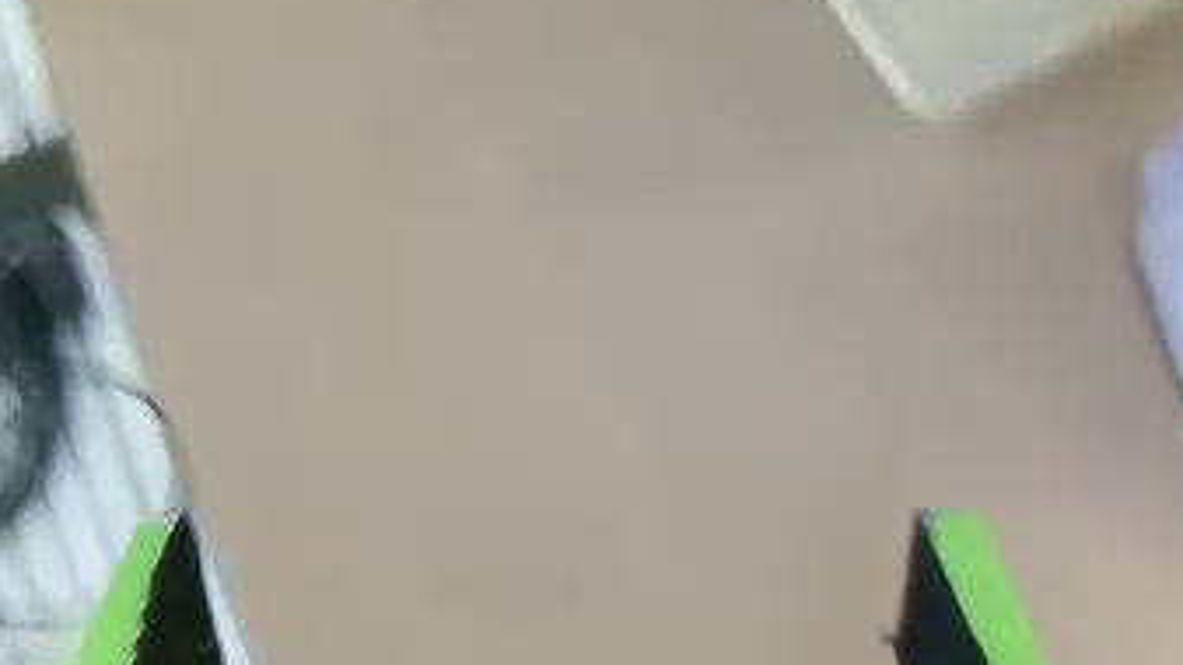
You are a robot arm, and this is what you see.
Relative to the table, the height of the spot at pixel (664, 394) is 0.0 inches.
